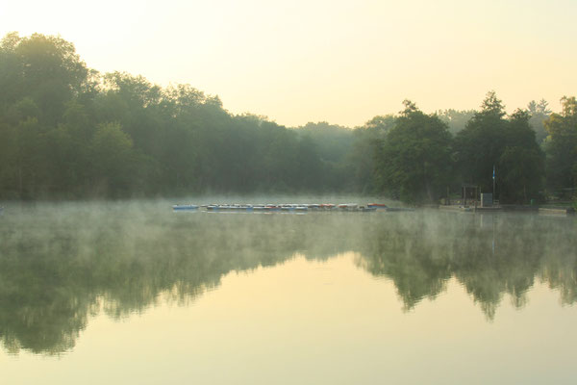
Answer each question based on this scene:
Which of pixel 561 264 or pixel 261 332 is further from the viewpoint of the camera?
pixel 561 264

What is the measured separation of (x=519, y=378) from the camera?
28.1 feet

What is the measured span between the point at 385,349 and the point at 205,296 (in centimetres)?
562

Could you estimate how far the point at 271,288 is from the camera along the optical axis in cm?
1552

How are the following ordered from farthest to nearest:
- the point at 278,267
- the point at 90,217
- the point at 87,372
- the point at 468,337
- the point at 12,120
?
the point at 12,120 > the point at 90,217 > the point at 278,267 > the point at 468,337 > the point at 87,372

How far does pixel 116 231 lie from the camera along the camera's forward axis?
32250 mm

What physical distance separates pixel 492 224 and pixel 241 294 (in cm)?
2625

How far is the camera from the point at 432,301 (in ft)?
44.8

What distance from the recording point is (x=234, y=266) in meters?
19.3

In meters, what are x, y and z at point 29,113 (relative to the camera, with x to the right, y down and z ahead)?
(-27.31, -8.36, 64.50)

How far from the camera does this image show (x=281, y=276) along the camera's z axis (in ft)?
56.6

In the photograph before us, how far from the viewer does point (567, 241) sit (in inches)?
1053

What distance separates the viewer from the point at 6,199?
59.8 m

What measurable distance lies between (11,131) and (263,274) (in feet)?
167

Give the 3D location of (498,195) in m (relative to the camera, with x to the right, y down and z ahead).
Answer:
(21.15, 0.34, 61.59)

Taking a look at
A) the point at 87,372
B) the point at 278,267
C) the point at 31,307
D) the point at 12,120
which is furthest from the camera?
the point at 12,120

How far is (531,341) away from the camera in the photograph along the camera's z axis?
10.4 metres

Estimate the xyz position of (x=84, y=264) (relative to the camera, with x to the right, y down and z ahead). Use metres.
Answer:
(-6.53, 2.29, 19.55)

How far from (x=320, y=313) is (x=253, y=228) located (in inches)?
874

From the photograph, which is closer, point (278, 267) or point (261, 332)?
point (261, 332)

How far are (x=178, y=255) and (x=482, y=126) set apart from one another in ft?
159

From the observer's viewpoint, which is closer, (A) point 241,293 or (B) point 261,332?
(B) point 261,332

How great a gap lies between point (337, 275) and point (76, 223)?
2513cm
